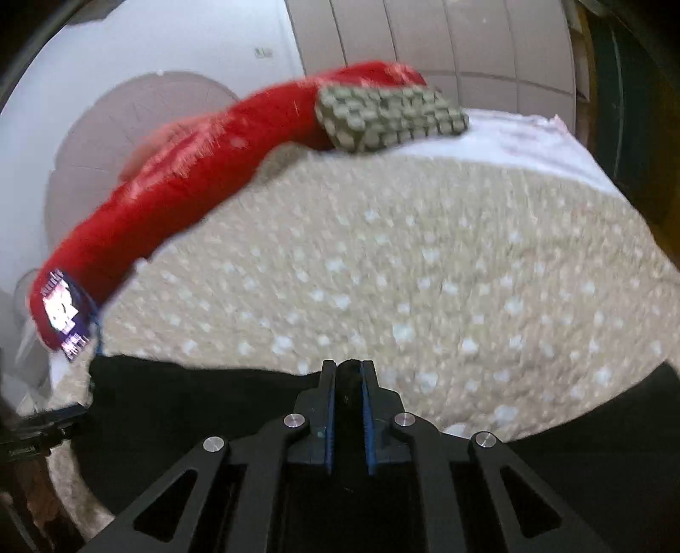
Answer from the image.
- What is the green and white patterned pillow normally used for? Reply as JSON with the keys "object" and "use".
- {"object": "pillow", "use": "supporting the head while resting or sleeping"}
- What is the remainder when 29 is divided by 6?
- Five
- Determine the distance from point (285,236) to point (387,443). Report lengths in cm. No need to be exact.
- roughly 29 cm
- In terms of distance from the camera, does point (285,236) exceed the spot at pixel (204,396)?
- yes
- Where along the depth axis is point (534,443), counting from the camera? Report lengths in cm. No need to be exact.
- roughly 11 cm
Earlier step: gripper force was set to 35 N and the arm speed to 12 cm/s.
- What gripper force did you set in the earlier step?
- The gripper force was set to 35 N.
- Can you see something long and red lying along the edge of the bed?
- Yes, a long red item lies along the edge of the bed.
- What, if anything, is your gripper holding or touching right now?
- A piece of black fabric
